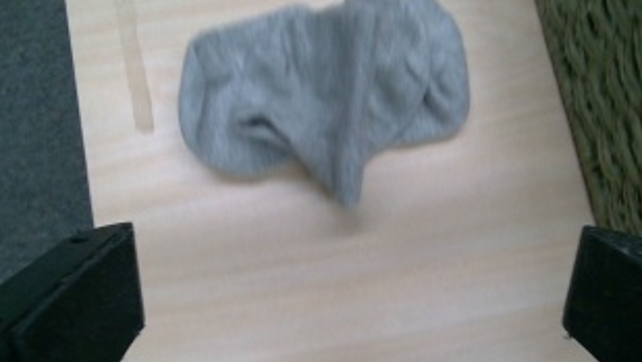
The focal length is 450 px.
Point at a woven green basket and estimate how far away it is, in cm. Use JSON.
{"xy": [630, 117], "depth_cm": 18.3}
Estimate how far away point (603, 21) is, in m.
0.186
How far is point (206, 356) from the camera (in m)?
0.213
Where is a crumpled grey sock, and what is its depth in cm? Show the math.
Location: (329, 90)
Endpoints: (184, 138), (466, 72)
Apparent size = √((466 - 184)² + (138 - 72)²) = 290 px
Real size ≈ 14.3 cm
Depth = focal length × real size / apparent size = 450 × 14.3 / 290 = 22.2 cm
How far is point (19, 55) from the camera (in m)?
0.916
